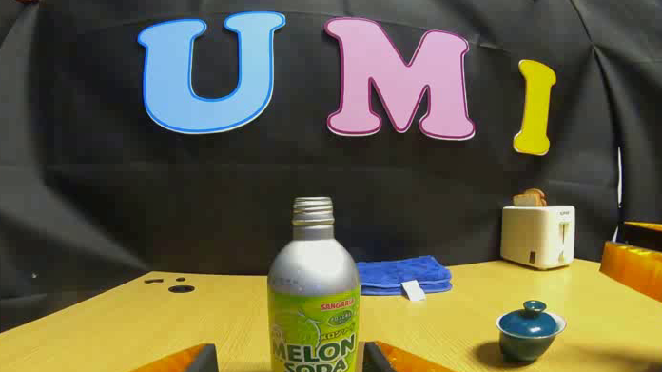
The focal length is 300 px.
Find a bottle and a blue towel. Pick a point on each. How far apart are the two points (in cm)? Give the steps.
Bottle: at (313, 271), depth ≈ 18.7 cm
Blue towel: at (380, 274), depth ≈ 55.1 cm
Difference across the image ≈ 18.8 cm
Depth difference = 55.1 − 18.7 = 36.4 cm
Total distance = √(difference across the image² + depth difference²) = √(18.8² + 36.4²) = 41.0 cm
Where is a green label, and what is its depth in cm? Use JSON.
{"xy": [313, 322], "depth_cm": 18.1}
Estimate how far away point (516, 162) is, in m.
0.61
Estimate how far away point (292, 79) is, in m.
0.55
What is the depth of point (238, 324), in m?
0.40
